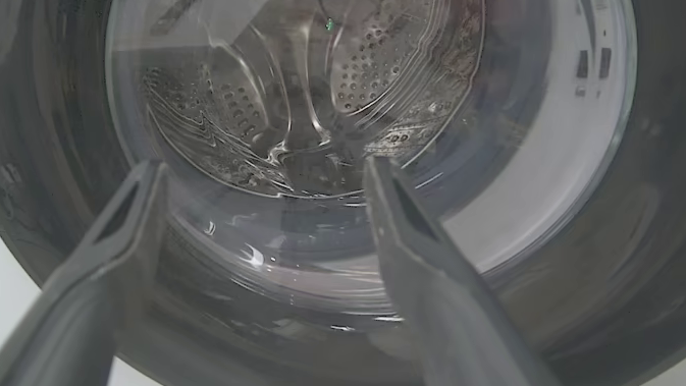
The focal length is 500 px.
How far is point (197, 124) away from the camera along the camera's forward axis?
38.3cm

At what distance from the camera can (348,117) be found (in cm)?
41.6

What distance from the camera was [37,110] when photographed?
11.44 inches

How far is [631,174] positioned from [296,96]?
0.809 ft

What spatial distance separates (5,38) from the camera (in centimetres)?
26.2

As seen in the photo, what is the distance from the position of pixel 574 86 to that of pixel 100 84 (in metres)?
0.35

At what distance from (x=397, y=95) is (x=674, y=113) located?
18.8cm

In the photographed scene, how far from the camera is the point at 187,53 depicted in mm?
352

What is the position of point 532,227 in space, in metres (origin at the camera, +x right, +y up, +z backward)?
(0.148, -0.026, -0.420)

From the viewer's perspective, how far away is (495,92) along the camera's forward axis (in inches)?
16.27

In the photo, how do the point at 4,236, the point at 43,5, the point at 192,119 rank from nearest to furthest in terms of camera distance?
1. the point at 43,5
2. the point at 4,236
3. the point at 192,119

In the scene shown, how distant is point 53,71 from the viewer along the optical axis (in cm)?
28.6

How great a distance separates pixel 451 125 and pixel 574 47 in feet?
0.35

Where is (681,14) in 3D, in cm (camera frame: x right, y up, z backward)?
(21.2, 11.3, -32.7)

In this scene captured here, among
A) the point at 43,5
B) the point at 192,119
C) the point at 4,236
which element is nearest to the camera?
the point at 43,5

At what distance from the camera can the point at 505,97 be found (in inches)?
16.23

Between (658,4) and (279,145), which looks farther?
(279,145)

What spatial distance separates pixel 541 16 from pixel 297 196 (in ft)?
0.77

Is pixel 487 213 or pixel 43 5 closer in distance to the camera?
pixel 43 5

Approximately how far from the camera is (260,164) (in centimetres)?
41.7

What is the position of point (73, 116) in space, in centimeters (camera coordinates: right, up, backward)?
(-17.5, 4.9, -30.6)

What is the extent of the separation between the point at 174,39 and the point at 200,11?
0.03 meters
